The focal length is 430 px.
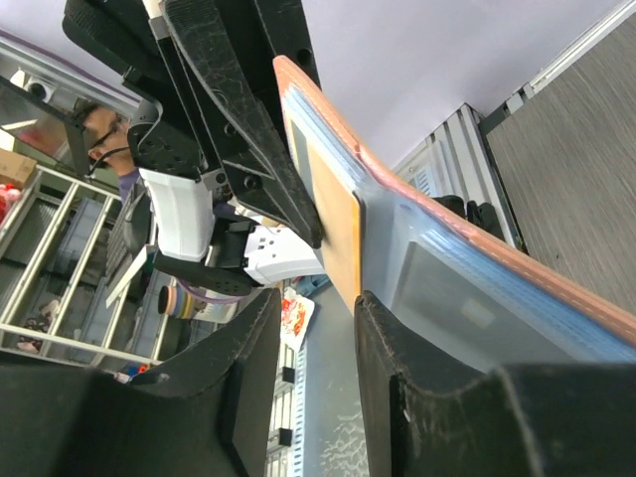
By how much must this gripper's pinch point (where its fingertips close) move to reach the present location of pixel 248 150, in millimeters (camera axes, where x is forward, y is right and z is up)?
(69, -34, 64)

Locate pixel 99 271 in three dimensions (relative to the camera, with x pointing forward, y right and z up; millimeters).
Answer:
(3749, -1899, -291)

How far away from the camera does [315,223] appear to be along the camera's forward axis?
177 mm

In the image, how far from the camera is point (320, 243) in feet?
0.59

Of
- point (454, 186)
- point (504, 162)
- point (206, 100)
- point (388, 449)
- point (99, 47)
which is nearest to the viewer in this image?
point (388, 449)

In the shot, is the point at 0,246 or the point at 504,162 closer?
the point at 504,162

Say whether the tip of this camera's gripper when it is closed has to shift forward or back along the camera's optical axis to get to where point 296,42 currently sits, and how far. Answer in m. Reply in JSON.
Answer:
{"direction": "forward", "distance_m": 0.044}

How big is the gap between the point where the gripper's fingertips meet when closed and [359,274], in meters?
0.02

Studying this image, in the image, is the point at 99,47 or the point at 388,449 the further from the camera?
the point at 99,47

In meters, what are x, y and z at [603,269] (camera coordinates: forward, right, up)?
(0.412, 0.279, -0.031)

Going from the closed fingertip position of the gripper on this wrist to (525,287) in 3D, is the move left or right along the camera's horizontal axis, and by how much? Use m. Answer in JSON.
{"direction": "right", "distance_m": 0.054}

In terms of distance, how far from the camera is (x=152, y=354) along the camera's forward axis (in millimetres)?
3604

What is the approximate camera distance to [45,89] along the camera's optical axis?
25.34 inches

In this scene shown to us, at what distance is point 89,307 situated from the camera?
3588mm

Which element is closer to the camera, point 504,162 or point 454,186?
point 504,162

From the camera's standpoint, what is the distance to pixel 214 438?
5.9 centimetres

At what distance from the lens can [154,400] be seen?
0.04 meters

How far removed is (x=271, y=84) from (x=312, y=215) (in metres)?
0.08

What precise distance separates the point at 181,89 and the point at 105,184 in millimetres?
4285

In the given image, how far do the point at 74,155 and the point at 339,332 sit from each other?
0.53m

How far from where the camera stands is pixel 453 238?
117 mm

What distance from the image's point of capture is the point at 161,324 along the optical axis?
375.0 cm

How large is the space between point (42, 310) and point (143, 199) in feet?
11.32

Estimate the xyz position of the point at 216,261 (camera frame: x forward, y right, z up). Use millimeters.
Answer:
(521, -123, -28)

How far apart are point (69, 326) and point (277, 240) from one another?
3.60 meters

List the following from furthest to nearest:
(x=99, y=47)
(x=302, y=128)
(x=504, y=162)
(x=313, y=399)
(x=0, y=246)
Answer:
(x=0, y=246) → (x=313, y=399) → (x=504, y=162) → (x=99, y=47) → (x=302, y=128)

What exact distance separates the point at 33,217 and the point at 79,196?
1.335 ft
